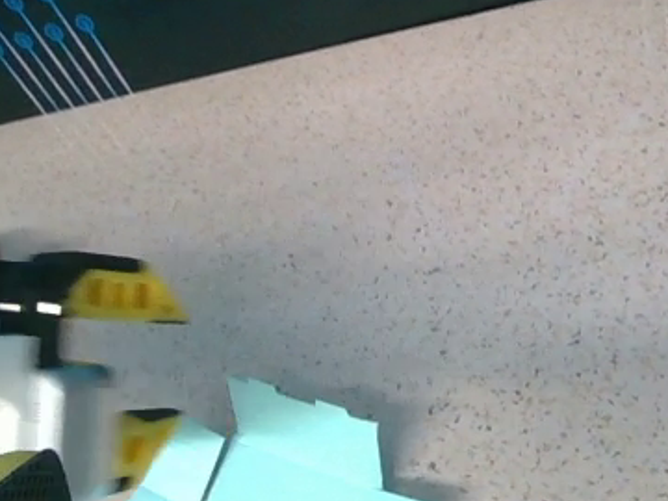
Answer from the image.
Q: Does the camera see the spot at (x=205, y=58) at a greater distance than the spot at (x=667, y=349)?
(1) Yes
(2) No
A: (1) Yes
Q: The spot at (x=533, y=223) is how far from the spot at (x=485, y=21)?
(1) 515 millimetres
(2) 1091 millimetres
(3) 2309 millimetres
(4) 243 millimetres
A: (4) 243 millimetres
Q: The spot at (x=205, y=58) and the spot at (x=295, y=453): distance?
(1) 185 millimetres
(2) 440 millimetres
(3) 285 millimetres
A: (2) 440 millimetres
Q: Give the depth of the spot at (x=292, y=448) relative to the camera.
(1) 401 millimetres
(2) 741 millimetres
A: (1) 401 millimetres
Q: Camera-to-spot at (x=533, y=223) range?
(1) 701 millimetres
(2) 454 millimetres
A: (2) 454 millimetres
